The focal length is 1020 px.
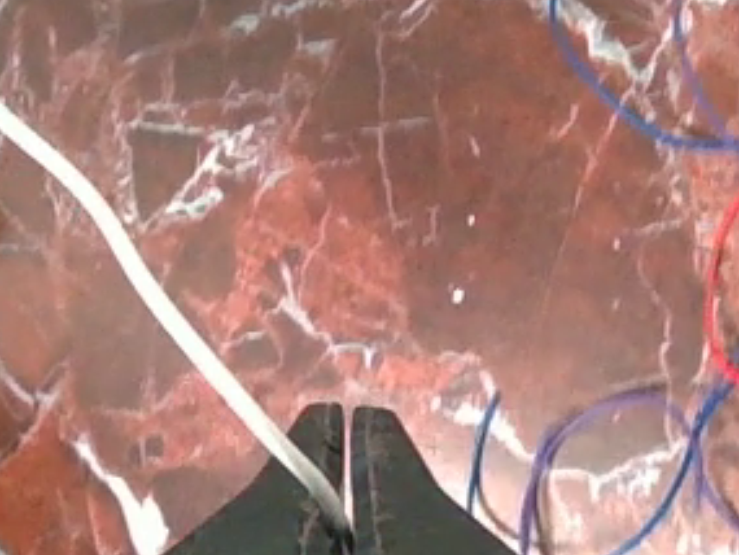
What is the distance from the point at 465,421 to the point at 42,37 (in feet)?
0.844

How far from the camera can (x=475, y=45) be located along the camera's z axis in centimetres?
32.8

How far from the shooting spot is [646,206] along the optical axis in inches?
11.70

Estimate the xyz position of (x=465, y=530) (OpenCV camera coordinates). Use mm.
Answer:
(9, 23, 94)

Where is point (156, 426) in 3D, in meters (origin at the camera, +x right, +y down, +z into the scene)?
(-0.085, 0.060, 0.405)

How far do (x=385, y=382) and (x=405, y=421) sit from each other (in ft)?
0.050

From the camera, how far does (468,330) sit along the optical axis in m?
0.329

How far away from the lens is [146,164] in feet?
1.339

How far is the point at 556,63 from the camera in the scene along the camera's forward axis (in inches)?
12.32

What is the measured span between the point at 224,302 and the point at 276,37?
100 millimetres

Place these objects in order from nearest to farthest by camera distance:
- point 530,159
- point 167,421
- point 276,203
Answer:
point 530,159 < point 276,203 < point 167,421

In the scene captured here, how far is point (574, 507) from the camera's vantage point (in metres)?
0.308

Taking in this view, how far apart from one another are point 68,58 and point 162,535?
0.204m

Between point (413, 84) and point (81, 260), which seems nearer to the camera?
point (413, 84)

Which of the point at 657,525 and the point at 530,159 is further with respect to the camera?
the point at 530,159

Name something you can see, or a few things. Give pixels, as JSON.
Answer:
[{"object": "white wire", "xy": [141, 278]}]

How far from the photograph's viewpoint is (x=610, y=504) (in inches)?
11.90

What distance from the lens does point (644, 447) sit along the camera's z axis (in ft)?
0.974
